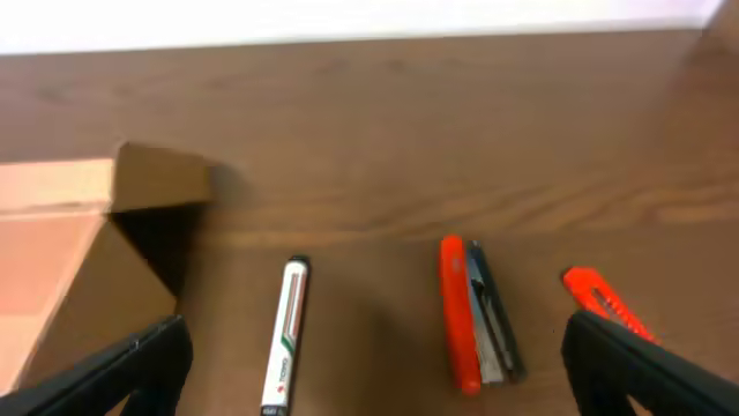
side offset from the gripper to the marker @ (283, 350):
2 inches to the left
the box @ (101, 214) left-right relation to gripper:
Left
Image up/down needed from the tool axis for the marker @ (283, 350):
Down
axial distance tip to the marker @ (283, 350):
4 inches
